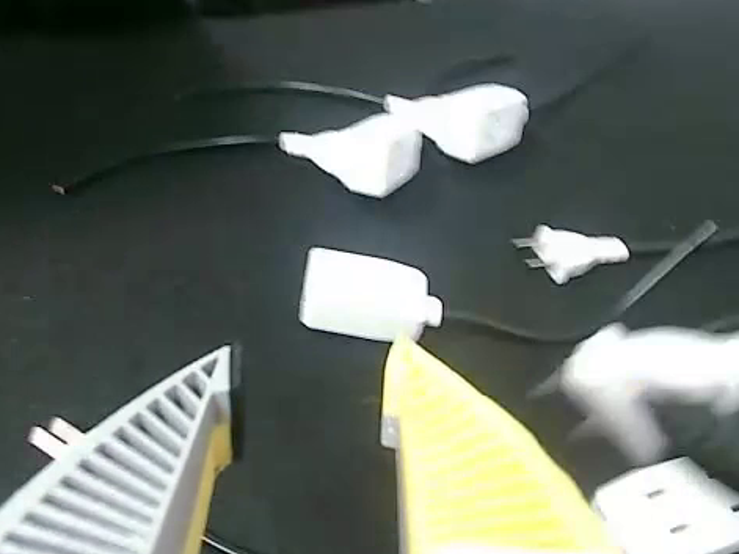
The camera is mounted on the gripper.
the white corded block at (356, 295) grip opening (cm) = 3.4
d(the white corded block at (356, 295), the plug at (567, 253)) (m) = 0.105
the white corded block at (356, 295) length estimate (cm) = 5.9
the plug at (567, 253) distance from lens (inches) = 12.7
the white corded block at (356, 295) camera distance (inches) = 11.5
